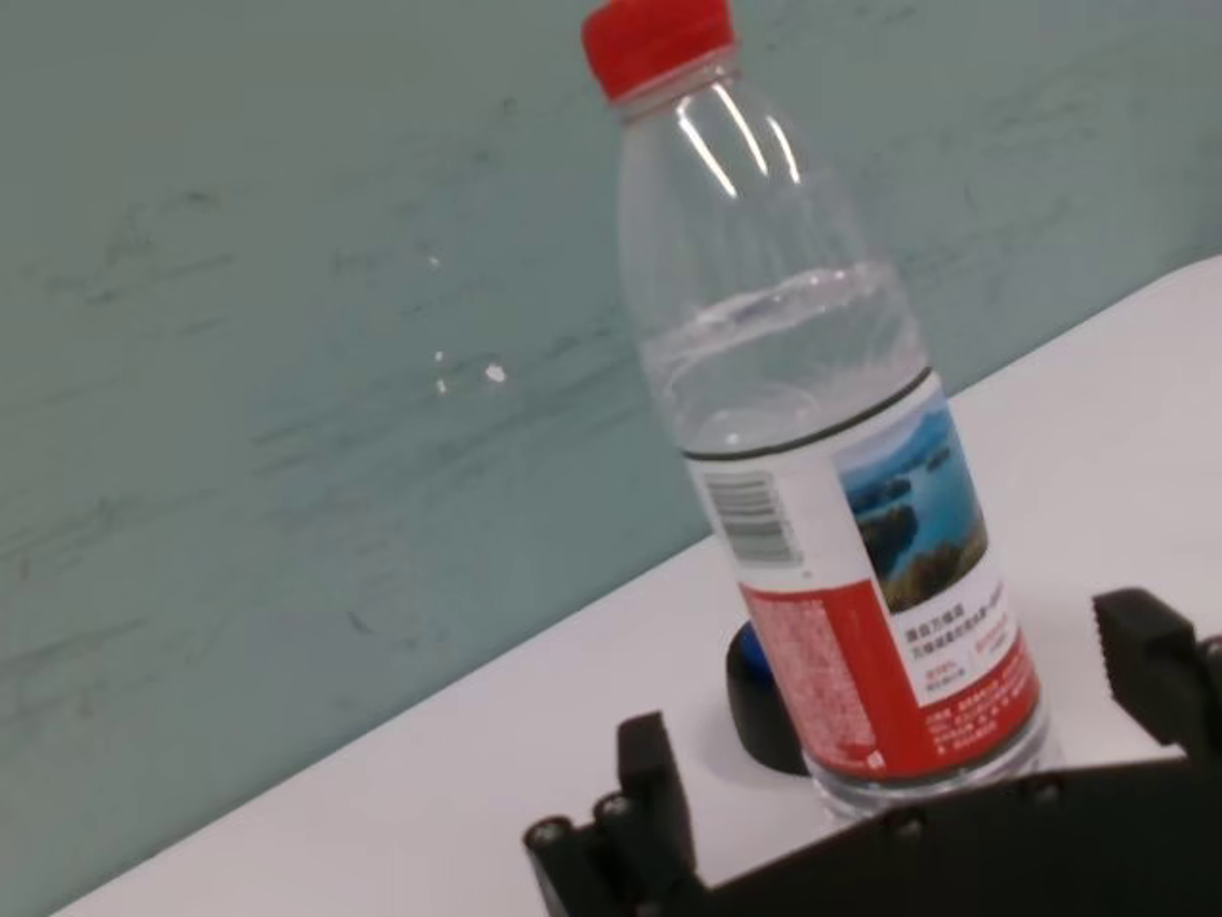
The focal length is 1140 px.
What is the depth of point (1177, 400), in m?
0.537
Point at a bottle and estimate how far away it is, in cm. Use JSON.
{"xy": [795, 386], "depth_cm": 25.2}
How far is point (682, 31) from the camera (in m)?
0.244
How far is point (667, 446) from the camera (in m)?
0.586
